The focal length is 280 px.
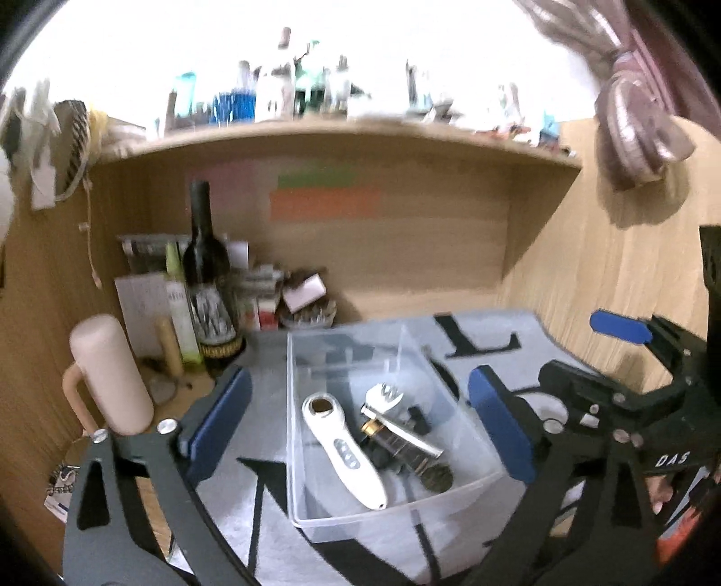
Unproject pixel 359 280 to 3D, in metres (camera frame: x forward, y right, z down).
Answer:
(0.572, -0.002, -0.024)

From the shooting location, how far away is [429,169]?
0.512 metres

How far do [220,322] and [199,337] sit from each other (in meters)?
0.045

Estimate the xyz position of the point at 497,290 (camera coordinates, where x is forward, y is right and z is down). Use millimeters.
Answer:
(639, 347, -6)

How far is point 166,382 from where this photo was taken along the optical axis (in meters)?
0.356

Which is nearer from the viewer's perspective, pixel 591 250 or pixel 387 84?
pixel 591 250

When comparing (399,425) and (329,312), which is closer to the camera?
(399,425)

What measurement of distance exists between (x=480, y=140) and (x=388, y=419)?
0.360 m

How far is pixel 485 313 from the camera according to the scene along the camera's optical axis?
1.801 ft

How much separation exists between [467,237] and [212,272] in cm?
51.1

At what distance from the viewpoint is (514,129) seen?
30.7 centimetres

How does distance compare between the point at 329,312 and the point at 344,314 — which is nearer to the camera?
the point at 329,312

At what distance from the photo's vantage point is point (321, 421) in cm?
26.6

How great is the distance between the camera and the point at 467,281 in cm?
61.8

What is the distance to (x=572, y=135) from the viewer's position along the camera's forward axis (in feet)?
1.068

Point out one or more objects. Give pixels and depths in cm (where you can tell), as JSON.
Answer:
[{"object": "clear bin", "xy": [455, 432]}, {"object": "wine bottle", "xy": [205, 270], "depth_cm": 32.4}]

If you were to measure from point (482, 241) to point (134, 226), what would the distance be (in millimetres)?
726

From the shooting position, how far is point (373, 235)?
0.545 metres
